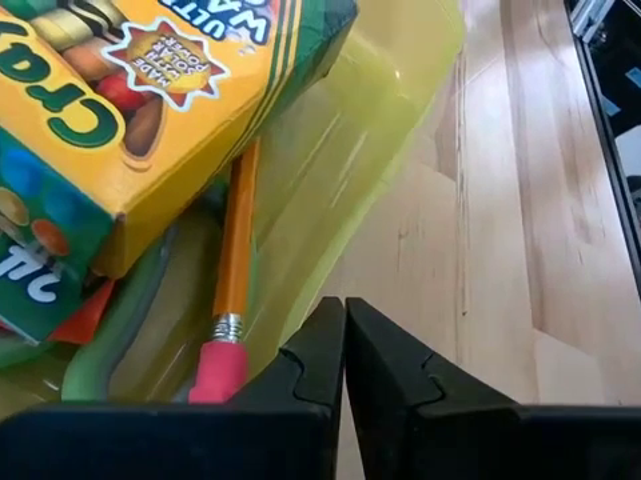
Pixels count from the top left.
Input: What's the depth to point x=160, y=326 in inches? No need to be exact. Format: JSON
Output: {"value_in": 5}
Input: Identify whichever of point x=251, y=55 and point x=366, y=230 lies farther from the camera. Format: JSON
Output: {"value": "point x=366, y=230"}
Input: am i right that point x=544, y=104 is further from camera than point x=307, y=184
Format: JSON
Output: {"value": true}
